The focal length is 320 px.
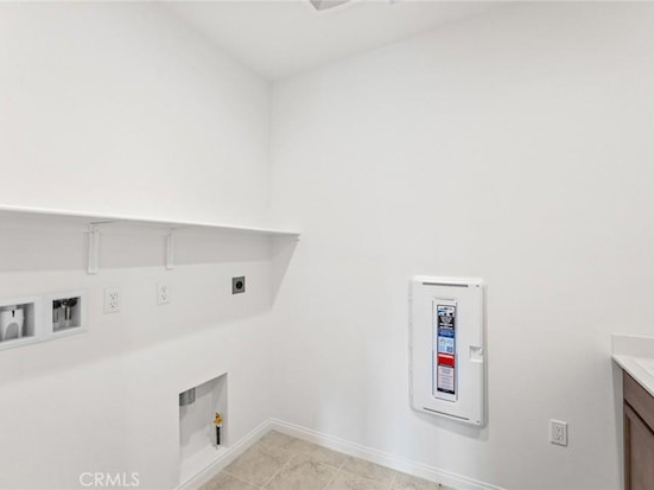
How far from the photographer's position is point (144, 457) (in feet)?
5.35

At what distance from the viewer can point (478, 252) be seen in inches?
66.5

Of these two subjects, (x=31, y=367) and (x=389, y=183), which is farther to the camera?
(x=389, y=183)

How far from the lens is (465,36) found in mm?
1755

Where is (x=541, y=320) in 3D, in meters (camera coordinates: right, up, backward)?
(1.09, -0.39, -1.54)

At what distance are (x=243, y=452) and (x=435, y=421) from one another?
4.18 ft

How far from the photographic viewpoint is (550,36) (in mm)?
1537

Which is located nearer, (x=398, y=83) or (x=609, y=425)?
(x=609, y=425)

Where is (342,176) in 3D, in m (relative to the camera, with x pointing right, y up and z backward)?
(0.11, 0.47, -2.14)

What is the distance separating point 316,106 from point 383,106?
523 mm

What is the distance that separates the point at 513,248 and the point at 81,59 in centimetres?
220

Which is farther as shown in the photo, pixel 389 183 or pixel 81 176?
pixel 389 183

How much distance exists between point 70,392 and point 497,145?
2300 millimetres

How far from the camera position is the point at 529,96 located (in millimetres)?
1575

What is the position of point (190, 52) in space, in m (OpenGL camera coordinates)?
(-0.79, 1.13, -1.92)

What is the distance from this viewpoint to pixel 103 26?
152cm

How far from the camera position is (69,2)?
140cm

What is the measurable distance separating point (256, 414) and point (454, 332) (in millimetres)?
1514

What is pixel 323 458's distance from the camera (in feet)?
6.74

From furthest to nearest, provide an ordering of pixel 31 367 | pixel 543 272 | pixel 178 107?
pixel 178 107 > pixel 543 272 > pixel 31 367

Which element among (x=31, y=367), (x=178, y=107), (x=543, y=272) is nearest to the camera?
(x=31, y=367)

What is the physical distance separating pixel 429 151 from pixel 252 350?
1771mm

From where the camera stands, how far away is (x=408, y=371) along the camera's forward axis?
1.88 metres
